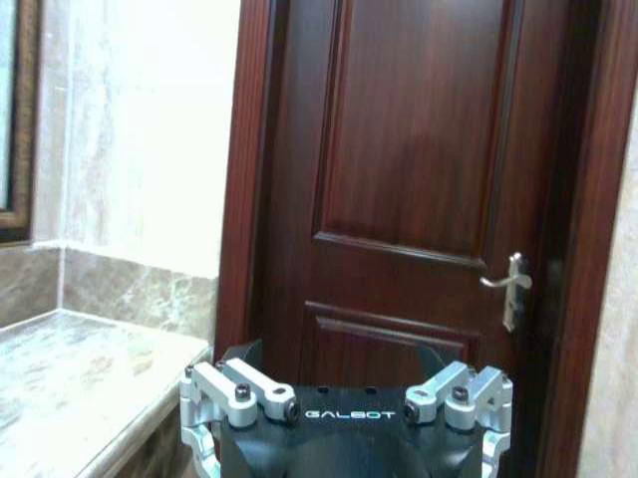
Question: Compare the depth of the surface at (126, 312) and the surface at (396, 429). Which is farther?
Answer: surface at (126, 312)

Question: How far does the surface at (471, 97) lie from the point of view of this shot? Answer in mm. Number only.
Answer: 788

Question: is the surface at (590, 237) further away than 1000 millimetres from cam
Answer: no

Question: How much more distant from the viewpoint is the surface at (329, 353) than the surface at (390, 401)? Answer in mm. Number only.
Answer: 701

